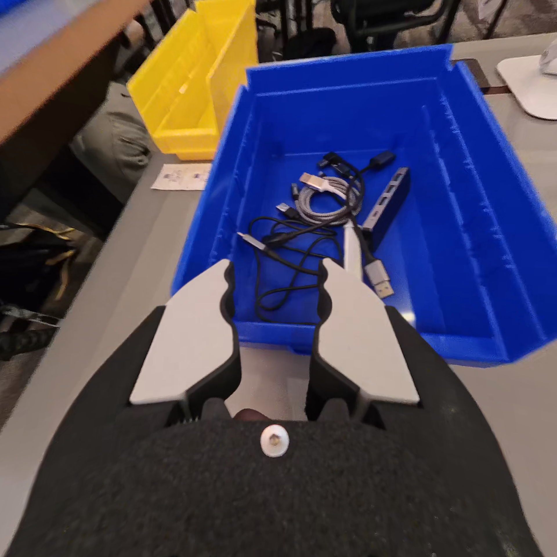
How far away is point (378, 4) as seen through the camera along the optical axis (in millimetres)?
1113

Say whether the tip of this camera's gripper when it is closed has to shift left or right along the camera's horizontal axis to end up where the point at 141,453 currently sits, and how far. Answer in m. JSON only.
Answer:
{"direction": "left", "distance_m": 0.026}

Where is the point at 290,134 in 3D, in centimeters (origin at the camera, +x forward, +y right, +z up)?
(32.1, 1.6, 19.7)

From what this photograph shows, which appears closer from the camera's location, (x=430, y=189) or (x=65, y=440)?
(x=65, y=440)

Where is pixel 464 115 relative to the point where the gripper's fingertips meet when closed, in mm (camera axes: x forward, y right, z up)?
(57, 161, 130)

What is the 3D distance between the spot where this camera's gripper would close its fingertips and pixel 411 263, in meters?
0.164

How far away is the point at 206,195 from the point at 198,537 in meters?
0.183

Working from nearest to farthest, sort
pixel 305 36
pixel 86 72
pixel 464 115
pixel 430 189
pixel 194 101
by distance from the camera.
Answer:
pixel 464 115
pixel 430 189
pixel 86 72
pixel 194 101
pixel 305 36

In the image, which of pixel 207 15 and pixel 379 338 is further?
pixel 207 15

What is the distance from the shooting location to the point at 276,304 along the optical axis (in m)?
0.236

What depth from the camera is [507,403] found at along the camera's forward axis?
0.578ft

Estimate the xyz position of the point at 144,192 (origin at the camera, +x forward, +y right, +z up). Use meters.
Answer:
(0.348, -0.200, 0.128)

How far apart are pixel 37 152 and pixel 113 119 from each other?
2.053 ft

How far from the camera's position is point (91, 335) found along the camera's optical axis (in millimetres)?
250

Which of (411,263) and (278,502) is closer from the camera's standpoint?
(278,502)

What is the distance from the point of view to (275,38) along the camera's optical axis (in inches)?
88.43

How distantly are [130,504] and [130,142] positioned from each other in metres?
0.995

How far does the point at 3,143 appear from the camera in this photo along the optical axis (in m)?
0.240

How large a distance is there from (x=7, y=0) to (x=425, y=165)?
65.9cm

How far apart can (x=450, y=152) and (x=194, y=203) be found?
0.294 metres

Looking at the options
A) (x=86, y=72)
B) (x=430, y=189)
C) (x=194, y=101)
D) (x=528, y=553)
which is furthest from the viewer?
(x=194, y=101)

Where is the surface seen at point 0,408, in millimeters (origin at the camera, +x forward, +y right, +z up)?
(985, -1174, -547)

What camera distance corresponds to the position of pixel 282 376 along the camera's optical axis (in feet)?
0.675

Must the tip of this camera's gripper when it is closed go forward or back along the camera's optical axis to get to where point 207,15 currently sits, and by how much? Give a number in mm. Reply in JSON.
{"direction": "forward", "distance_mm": 268}

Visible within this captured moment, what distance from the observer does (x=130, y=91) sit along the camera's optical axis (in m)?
0.282

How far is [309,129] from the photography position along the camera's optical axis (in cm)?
31.1

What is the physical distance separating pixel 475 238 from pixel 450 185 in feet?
0.210
